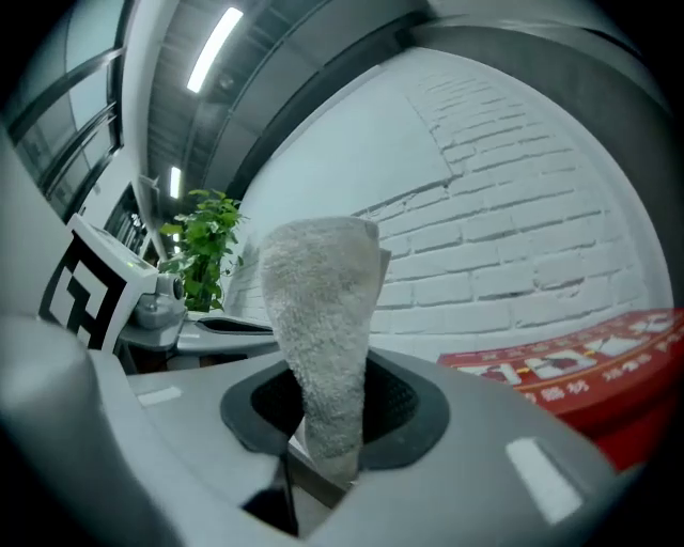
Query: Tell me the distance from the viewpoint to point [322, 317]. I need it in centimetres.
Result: The camera is 7.1 centimetres from point [322, 317].
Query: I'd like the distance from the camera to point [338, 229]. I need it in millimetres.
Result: Point [338, 229] sits about 78 millimetres away.
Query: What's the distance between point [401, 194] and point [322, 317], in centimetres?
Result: I get 46.9 centimetres.
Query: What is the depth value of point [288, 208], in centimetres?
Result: It's roughly 93.8 centimetres from the lens.
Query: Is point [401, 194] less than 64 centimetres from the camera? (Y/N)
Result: Y
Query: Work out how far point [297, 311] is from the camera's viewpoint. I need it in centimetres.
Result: It's about 7.1 centimetres away.
